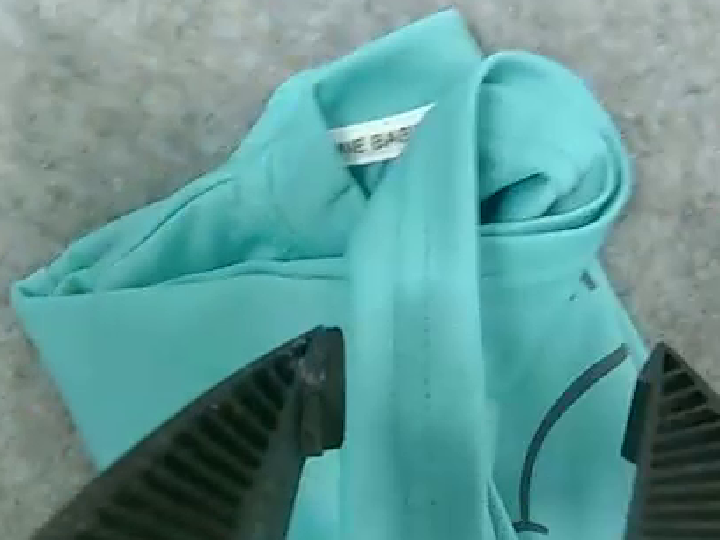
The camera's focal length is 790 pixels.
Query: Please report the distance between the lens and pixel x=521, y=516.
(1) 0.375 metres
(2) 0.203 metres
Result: (2)
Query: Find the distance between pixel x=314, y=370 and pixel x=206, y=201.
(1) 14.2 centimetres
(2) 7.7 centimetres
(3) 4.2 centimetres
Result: (2)
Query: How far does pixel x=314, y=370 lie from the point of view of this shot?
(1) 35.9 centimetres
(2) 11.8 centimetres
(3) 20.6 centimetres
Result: (2)
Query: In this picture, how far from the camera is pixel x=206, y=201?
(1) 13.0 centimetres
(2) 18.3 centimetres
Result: (2)
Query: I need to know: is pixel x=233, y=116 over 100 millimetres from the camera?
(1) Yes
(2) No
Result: (1)
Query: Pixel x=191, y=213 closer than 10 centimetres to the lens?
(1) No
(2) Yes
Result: (1)
